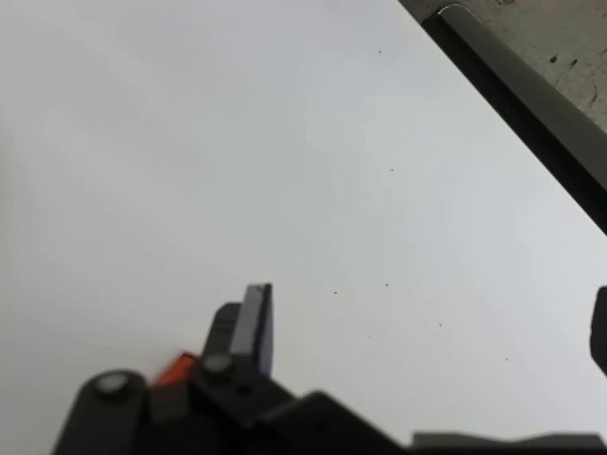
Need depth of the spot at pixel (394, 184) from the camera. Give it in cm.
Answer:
approx. 33.2 centimeters
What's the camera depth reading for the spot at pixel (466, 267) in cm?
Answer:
approx. 36.6 centimeters
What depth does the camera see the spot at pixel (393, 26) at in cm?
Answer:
approx. 28.5 centimeters
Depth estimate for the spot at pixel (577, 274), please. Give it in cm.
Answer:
approx. 37.2 centimeters
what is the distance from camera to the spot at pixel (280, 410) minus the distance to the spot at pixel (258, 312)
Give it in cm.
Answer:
approx. -4.4 centimeters
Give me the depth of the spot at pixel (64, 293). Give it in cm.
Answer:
approx. 36.5 centimeters
